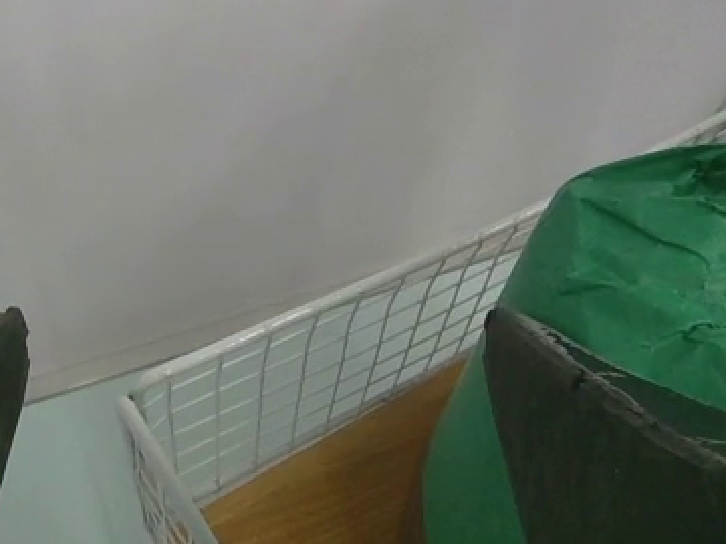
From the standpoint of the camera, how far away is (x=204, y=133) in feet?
1.795

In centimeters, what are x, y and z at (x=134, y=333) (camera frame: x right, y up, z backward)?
(-20.6, -5.6, -69.3)

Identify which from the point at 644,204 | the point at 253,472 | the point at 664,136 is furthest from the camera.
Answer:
the point at 664,136

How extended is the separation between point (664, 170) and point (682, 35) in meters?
0.677

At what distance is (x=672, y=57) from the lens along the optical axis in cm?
77.2

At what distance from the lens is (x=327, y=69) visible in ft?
1.829

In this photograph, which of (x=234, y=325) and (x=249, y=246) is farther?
(x=234, y=325)

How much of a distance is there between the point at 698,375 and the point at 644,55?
684 mm

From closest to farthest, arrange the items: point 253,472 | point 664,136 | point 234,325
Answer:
point 253,472
point 234,325
point 664,136

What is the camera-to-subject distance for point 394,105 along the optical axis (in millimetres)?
626

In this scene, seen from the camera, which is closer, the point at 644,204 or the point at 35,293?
the point at 644,204

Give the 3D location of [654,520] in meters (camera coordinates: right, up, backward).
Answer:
(0.032, -0.027, -0.092)

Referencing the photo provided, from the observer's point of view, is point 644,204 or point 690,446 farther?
point 644,204

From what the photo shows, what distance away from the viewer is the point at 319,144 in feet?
2.026

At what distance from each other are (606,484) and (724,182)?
69 millimetres

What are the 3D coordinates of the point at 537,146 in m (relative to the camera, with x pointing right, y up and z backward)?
(0.165, 0.122, -0.779)

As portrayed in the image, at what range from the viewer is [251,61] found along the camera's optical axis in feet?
1.693

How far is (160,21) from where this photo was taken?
17.96 inches

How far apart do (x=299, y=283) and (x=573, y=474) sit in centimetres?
65.3

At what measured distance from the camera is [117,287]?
0.631m

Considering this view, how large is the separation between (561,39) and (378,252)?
25.9 cm

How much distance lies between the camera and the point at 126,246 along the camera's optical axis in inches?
23.52

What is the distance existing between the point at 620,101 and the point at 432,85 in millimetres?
249
